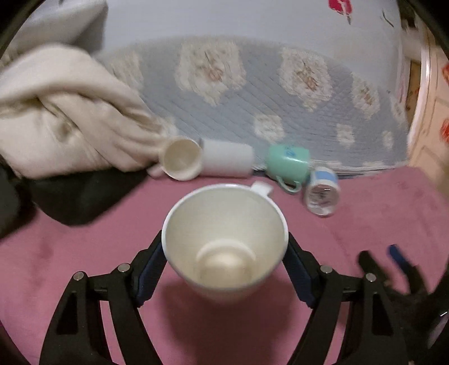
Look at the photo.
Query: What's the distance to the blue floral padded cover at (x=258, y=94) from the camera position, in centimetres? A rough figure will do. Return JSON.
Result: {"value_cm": 42}
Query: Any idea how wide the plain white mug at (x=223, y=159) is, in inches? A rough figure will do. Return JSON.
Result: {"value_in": 3}
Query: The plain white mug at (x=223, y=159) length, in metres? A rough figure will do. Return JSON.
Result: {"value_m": 0.11}
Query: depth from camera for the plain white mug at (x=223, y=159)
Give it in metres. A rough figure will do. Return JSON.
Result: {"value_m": 0.34}
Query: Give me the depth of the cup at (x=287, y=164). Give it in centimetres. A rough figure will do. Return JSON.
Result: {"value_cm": 34}
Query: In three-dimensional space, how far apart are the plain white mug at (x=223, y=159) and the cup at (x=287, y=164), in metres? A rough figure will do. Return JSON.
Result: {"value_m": 0.13}
